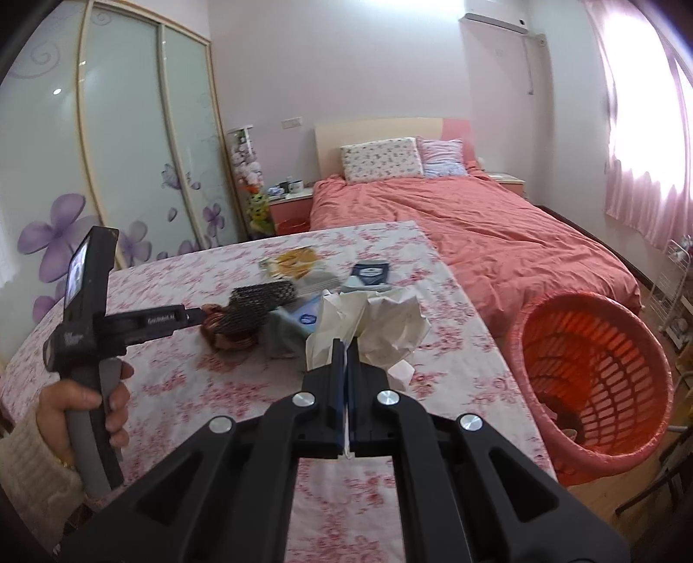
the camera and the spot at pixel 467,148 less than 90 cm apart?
No
